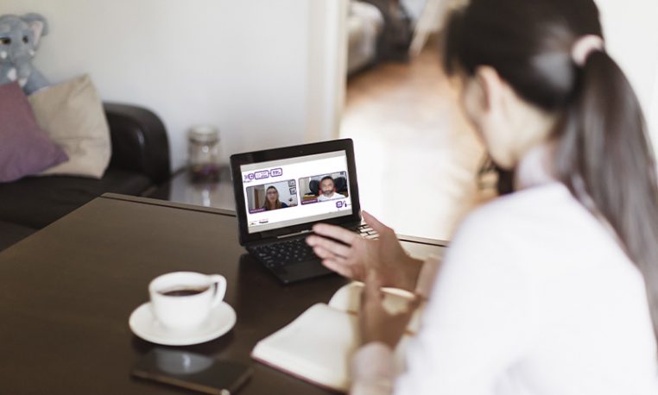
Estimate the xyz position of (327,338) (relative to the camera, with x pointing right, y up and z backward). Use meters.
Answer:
(0.00, -0.20, -1.04)

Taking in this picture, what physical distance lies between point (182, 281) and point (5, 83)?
1.96 metres

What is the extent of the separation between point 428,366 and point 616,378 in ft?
0.82

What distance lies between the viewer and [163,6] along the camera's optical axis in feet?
8.96

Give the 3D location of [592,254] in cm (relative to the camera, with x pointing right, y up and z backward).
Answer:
(30, -7, -82)

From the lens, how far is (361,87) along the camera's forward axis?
18.0 feet

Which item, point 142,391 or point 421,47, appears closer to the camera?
point 142,391

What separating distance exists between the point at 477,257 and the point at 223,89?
6.94 ft

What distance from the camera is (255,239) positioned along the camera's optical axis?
1.35 metres

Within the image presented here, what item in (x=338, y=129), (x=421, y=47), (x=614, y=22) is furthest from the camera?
(x=421, y=47)

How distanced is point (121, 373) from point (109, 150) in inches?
71.5

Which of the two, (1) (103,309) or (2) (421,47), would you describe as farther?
(2) (421,47)

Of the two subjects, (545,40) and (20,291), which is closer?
(545,40)

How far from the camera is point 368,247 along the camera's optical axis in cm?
125

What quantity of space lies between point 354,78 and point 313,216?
177 inches

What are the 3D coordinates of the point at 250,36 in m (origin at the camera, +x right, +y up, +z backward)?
(-0.29, 0.60, -2.67)

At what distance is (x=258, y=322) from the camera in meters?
1.09

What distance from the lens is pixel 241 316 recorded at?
3.63ft

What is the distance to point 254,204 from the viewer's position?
1356 millimetres

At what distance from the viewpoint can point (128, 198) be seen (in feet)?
5.10

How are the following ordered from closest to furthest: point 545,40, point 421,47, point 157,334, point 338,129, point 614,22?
point 545,40, point 157,334, point 614,22, point 338,129, point 421,47

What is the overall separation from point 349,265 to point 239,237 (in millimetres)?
230

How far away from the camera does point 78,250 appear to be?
4.30 ft
